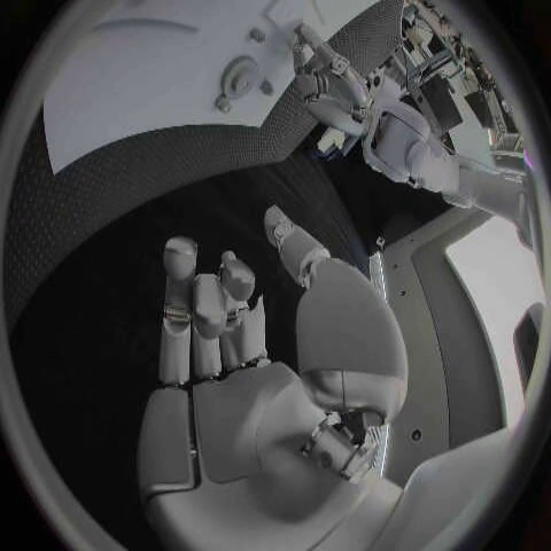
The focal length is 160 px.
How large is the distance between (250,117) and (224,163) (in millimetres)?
119

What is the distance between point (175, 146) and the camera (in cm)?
18.2

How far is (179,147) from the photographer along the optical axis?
0.627 ft

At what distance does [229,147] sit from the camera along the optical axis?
0.982 feet

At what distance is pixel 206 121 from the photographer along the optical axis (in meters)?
0.187

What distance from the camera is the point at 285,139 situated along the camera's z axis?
480mm

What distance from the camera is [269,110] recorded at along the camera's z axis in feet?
0.904

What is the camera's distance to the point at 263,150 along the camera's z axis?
17.42 inches

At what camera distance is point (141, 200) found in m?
0.201

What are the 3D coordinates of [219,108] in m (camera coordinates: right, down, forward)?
(-0.076, -0.197, 0.171)

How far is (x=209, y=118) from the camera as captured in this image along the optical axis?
0.617ft

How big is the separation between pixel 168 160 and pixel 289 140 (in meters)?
0.482

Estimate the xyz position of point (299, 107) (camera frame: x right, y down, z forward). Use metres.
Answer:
(0.079, -0.382, 0.338)

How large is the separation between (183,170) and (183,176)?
15mm

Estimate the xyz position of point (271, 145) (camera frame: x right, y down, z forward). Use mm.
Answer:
(1, -345, 446)
